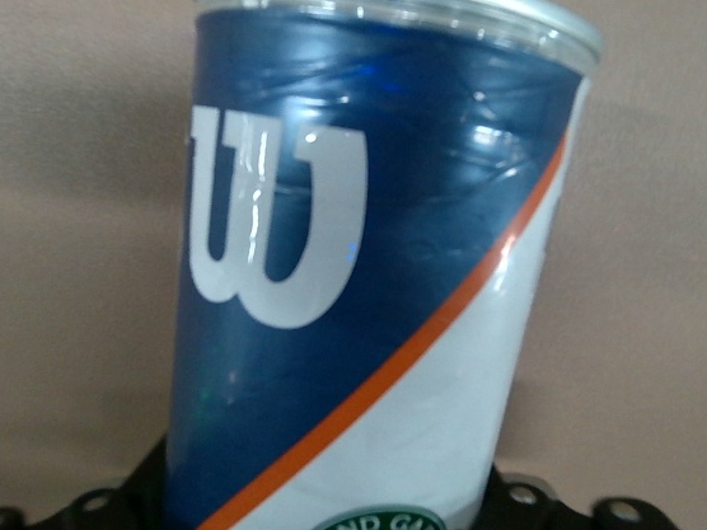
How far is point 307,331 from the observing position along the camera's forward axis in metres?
0.08

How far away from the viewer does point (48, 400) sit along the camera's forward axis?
0.513 ft

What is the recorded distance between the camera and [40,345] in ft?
0.50

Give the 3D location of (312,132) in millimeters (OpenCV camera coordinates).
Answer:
(-7, -21, 77)

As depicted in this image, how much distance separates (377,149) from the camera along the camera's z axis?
7.6cm

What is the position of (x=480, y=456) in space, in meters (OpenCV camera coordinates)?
(0.026, 0.039, 0.100)

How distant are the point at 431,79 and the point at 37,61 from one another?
0.11 metres

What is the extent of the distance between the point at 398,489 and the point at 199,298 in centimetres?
5.1

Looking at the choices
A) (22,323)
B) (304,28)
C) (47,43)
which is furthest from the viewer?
(22,323)

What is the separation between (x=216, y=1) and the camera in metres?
0.08

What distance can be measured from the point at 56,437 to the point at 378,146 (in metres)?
0.15

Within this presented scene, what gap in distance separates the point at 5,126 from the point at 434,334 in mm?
131

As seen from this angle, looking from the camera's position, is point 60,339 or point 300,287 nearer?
point 300,287

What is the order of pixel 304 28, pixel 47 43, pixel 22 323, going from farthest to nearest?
pixel 22 323
pixel 47 43
pixel 304 28

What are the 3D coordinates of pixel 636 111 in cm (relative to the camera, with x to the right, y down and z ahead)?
(7.7, -4.2, 13.2)

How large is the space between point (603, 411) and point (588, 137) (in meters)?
0.09

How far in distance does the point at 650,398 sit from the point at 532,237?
10.2 centimetres

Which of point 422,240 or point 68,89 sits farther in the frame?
point 68,89

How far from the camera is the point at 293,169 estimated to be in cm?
7.9

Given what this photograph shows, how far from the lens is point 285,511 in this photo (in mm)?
92

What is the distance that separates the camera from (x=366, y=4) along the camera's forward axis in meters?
0.07

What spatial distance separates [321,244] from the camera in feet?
0.26

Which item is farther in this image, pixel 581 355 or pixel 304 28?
pixel 581 355
